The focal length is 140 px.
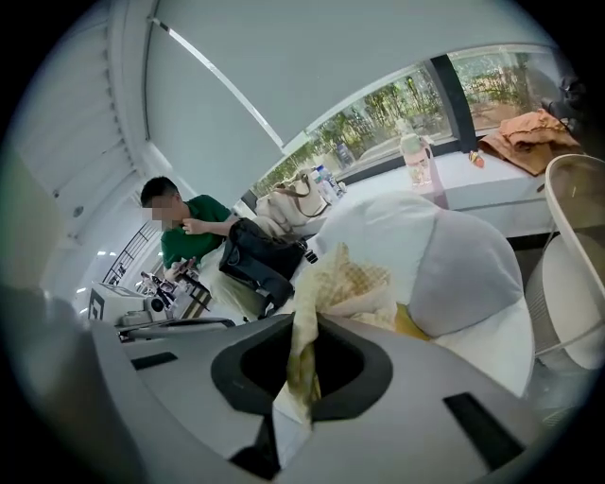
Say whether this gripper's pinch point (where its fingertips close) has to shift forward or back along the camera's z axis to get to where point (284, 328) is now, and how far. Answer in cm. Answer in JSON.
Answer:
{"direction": "back", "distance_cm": 2.0}

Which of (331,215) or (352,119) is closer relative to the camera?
(331,215)

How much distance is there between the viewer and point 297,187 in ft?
2.613

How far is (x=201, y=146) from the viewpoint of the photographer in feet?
3.156

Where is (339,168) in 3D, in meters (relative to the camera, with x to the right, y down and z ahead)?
(0.271, -0.578, 1.016)

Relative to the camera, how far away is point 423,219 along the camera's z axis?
31.8 cm

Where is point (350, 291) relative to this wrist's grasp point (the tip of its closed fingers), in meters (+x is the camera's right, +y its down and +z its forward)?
(0.049, -0.009, 0.018)

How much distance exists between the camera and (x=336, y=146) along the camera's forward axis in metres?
0.923

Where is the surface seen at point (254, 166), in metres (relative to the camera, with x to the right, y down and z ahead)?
(-0.362, -0.553, 0.929)

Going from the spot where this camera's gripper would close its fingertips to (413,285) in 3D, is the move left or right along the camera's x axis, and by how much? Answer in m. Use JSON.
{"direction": "right", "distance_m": 0.332}

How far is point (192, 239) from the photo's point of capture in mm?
758

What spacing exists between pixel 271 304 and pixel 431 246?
61.0 centimetres

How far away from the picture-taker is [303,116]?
549 millimetres

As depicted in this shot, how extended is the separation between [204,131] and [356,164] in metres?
1.210

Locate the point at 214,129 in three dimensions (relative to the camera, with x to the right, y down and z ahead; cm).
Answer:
(-67.2, -84.2, 78.6)

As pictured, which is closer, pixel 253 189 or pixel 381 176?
pixel 381 176

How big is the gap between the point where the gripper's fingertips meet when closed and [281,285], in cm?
41.7

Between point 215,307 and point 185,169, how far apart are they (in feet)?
6.868

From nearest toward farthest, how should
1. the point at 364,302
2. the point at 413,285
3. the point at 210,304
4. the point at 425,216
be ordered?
the point at 364,302
the point at 425,216
the point at 413,285
the point at 210,304

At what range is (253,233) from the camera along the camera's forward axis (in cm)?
53.6

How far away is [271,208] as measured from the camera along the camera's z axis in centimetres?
84.6

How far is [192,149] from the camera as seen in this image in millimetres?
1048

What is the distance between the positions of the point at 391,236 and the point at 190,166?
2.036m

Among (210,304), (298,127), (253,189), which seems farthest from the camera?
(210,304)

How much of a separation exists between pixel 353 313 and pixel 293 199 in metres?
0.763

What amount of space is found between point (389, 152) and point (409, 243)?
651mm
